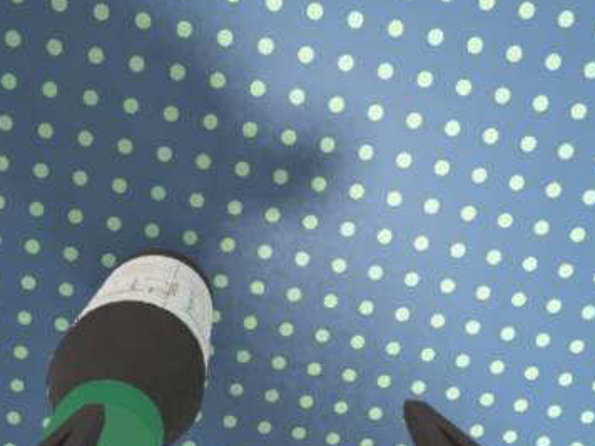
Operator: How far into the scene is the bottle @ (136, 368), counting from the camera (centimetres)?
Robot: 17.1
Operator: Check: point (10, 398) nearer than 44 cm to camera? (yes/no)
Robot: Yes
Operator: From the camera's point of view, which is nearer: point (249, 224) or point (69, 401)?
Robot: point (69, 401)
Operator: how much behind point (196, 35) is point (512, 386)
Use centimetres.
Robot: 4.1
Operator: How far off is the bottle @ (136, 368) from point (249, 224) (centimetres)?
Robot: 12.1
